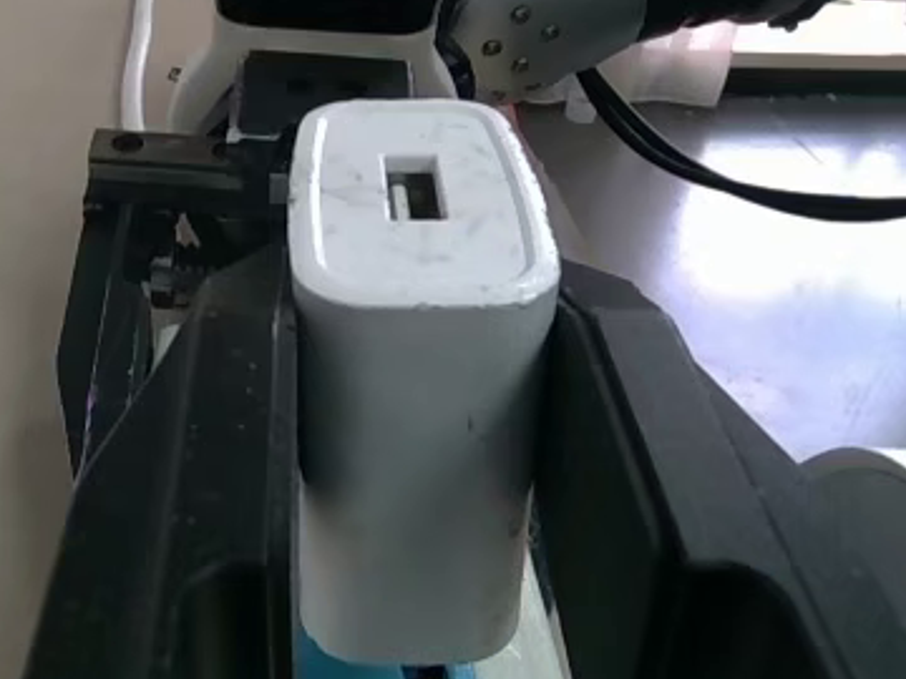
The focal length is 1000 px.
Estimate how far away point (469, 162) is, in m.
0.096
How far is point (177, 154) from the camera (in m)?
0.195
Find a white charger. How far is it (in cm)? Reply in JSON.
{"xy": [421, 235], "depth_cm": 8.6}
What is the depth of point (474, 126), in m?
0.102
